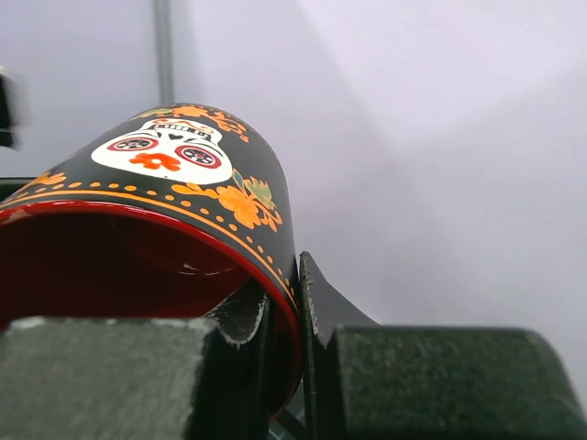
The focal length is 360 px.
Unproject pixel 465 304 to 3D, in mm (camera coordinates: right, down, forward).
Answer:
(300, 150, 628)

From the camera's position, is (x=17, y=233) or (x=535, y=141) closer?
(x=17, y=233)

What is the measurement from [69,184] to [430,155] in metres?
0.574

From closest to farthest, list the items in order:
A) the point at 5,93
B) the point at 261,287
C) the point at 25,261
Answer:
the point at 261,287 < the point at 25,261 < the point at 5,93

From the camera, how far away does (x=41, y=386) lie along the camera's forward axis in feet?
0.101

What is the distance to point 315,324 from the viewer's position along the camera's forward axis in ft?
0.260

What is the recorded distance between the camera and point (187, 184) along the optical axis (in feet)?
0.334

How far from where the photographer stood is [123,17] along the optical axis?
2.564ft

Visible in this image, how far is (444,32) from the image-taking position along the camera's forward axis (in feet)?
1.684

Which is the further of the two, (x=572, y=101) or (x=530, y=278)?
(x=530, y=278)

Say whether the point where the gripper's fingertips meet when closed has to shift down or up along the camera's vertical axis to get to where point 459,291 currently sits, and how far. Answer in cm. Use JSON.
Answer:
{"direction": "down", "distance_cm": 10.7}

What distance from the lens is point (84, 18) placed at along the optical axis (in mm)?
729

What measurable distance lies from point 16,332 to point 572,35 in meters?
0.588

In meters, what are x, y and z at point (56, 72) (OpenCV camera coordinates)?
(-0.488, -0.301, 0.727)

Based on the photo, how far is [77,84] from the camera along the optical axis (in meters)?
0.764

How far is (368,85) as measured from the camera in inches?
23.99

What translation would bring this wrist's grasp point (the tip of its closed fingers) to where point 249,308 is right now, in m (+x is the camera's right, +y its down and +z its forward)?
(-0.009, 0.004, -0.060)

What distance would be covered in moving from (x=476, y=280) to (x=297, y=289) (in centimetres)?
58.1

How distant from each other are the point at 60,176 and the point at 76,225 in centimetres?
6.6

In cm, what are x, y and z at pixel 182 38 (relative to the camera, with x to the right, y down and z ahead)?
(-26.8, -43.5, 85.2)

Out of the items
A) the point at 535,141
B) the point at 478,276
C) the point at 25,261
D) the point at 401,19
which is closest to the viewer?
the point at 25,261

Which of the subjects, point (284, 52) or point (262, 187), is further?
point (284, 52)

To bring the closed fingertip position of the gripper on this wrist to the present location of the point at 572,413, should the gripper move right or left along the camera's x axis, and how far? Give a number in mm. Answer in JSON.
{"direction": "right", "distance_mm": 26}

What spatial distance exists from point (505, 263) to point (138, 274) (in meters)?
0.568

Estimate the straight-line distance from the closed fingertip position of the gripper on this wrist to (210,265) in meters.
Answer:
0.057

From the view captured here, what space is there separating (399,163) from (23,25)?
2.413ft

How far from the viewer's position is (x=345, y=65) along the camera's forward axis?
62.3 centimetres
